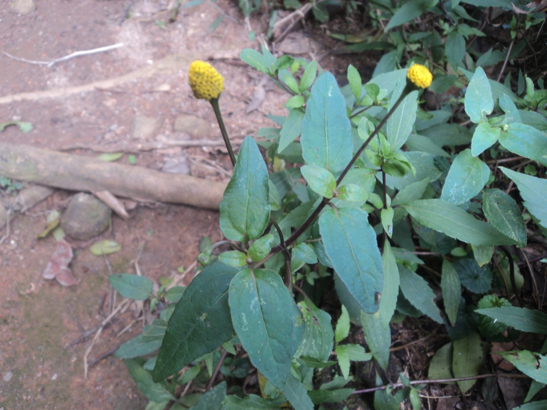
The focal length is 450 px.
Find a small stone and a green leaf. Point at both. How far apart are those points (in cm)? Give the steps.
Small stone: pixel (85, 217), depth ~ 43.4 cm
Green leaf: pixel (197, 321), depth ~ 23.3 cm
Difference in the image plane ~ 15.2 cm
Depth difference = 43.4 - 23.3 = 20.1 cm
Distance = sqrt(difference in the image plane**2 + depth difference**2) = sqrt(15.2**2 + 20.1**2) = 25.2 cm
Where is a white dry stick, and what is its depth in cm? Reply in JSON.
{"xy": [65, 57], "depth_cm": 45.7}
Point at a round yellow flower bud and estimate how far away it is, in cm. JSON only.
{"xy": [205, 80], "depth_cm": 22.0}
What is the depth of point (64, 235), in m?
0.429
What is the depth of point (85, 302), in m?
0.401
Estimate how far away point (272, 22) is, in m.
0.580
